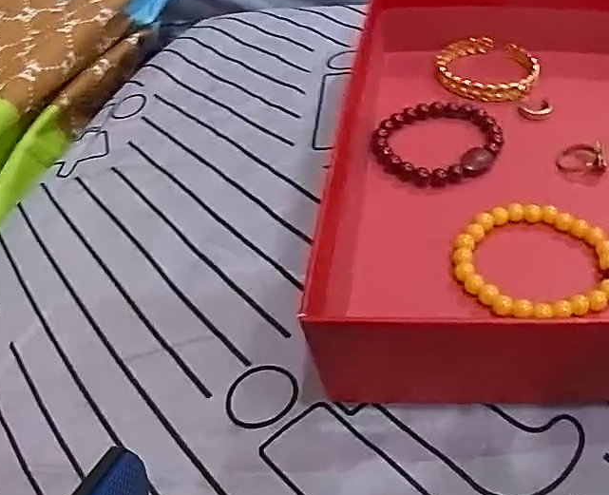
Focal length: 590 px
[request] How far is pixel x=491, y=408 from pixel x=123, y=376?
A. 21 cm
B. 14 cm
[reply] B
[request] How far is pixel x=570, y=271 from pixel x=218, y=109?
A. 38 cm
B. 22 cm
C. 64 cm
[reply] B
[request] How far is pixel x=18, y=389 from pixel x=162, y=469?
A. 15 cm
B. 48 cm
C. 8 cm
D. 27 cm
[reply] C
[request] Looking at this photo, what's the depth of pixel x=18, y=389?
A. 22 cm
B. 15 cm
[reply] A
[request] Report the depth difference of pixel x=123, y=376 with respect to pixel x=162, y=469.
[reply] 3 cm
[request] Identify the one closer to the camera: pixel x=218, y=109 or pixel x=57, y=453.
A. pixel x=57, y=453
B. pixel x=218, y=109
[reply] A
